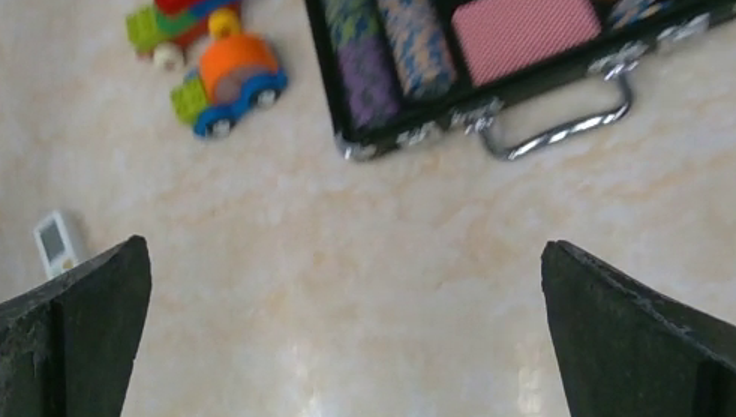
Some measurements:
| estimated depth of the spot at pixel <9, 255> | 0.640 m. |
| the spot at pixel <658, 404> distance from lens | 0.095 m. |
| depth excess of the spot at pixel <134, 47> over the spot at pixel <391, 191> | 0.087 m. |
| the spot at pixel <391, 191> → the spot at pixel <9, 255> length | 0.407 m. |
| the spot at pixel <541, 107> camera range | 0.451 m. |
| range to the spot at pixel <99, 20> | 0.666 m. |
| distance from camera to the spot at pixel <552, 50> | 0.438 m. |
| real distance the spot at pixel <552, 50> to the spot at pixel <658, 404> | 0.379 m. |
